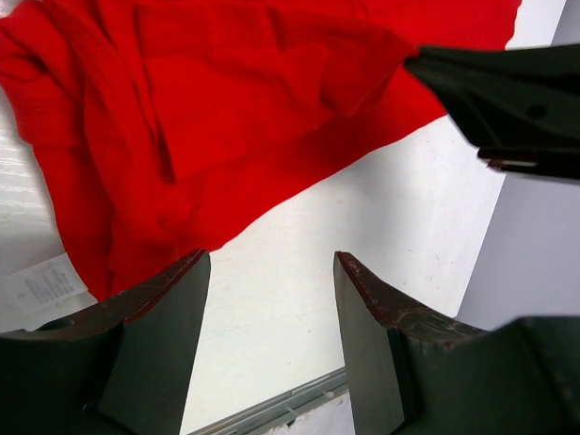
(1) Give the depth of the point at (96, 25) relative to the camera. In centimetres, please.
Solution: 14.1 cm
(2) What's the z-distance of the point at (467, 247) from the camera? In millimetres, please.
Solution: 696 mm
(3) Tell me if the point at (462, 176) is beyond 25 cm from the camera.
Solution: yes
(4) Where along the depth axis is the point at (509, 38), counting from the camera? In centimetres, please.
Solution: 49.9 cm
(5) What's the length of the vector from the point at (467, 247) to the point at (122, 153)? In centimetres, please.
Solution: 68.1 cm
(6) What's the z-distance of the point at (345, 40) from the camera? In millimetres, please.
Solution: 210 mm
